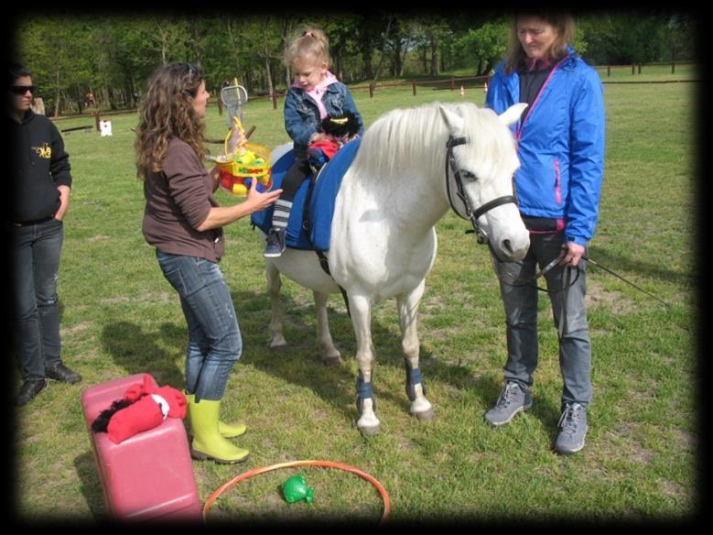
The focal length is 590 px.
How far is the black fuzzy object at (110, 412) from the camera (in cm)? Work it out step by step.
Endpoints: (124, 399), (94, 432)
True size: about 21.5 cm
Size in pixels = sqrt((124 - 94)^2 + (432 - 399)^2) = 45 px
Distance = focal length * true size / size in pixels = 590 * 21.5 / 45 = 281.9 cm
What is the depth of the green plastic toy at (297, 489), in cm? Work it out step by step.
Endpoints: (280, 489), (313, 489)
True size: about 17.8 cm
Size in pixels = 313 - 280 = 33 px
Distance = focal length * true size / size in pixels = 590 * 17.8 / 33 = 318.2 cm
